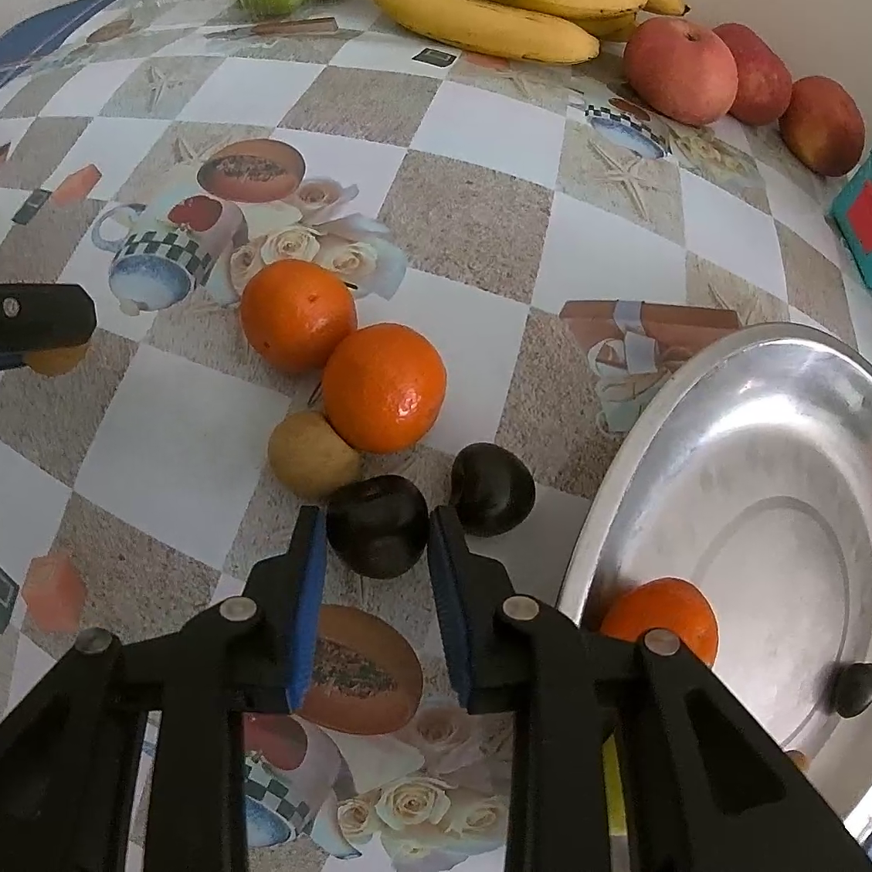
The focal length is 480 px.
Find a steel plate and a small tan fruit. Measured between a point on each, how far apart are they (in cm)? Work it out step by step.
Steel plate: at (761, 410), depth: about 13.7 cm
Small tan fruit: at (313, 455), depth: about 12.7 cm
Difference across the image: about 16.6 cm
Depth difference = 13.7 - 12.7 = 1.0 cm
Distance = sqrt(difference across the image^2 + depth difference^2) = sqrt(16.6^2 + 1.0^2) = 16.6 cm
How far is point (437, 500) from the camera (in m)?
0.141
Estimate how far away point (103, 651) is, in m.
0.061
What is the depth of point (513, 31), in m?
0.196
